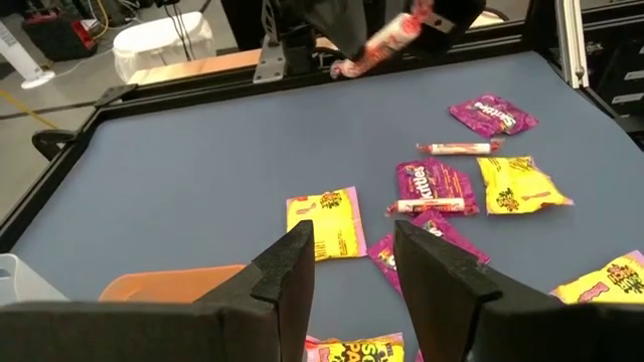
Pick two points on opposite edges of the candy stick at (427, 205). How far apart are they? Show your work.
Real size ≈ 7.4 cm
Edge pixels: (386, 208), (463, 204)
Size in the image = √((463 − 386)² + (208 − 204)²) = 77 px
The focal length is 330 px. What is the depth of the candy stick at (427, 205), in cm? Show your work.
Depth = focal length × real size ÷ size in the image = 330 × 7.4 ÷ 77 = 31.7 cm
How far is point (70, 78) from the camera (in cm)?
314.3
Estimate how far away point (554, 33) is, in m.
0.46
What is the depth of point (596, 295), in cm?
24.0
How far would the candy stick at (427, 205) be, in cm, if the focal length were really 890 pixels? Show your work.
Depth = focal length × real size ÷ size in the image = 890 × 7.4 ÷ 77 = 85.5 cm
